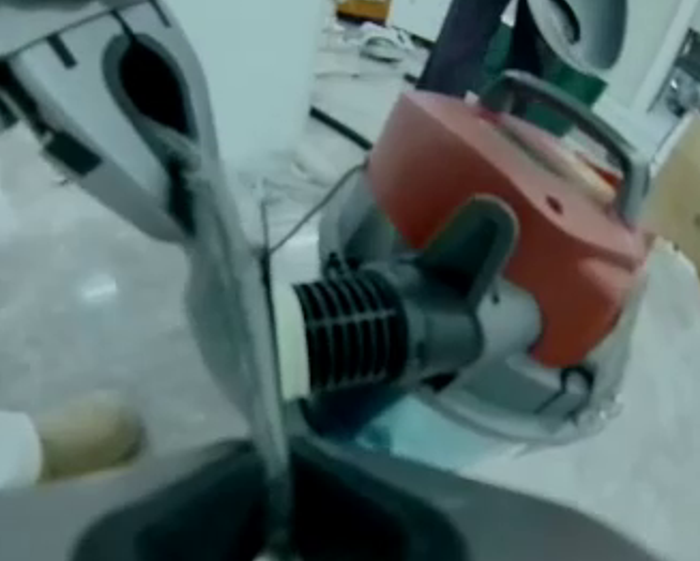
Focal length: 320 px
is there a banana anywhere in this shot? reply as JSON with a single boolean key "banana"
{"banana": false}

If you measured straight from the surface at (270, 170) to the ribbed inlet located at (354, 335) with a ruler, what would you get (millimeters)?
~828 mm.

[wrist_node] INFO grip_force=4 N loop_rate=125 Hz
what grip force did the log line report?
4 N

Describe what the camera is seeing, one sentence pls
A blurry wrist-camera view of a red and grey machine that looks like a canister vacuum, with a dark carry handle and a black ribbed connector, standing on a pale shiny floor.

what is distance of the ribbed inlet located at (354, 335) to the camera
Give it in millimeters.
~133 mm.

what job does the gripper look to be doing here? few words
Apparently handling a vacuum's hose connector

